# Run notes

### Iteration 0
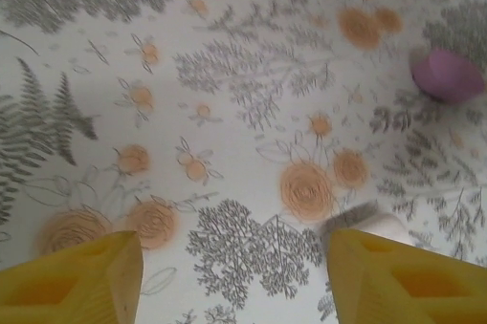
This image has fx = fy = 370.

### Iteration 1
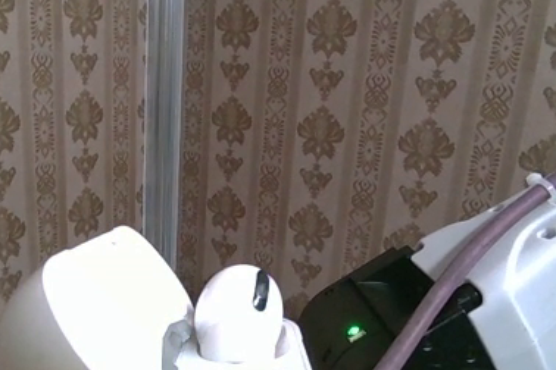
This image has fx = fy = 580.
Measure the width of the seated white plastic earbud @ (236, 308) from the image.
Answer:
Around 1.3 centimeters, I'd say.
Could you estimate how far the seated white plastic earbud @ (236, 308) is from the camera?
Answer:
8.0 centimeters from the camera.
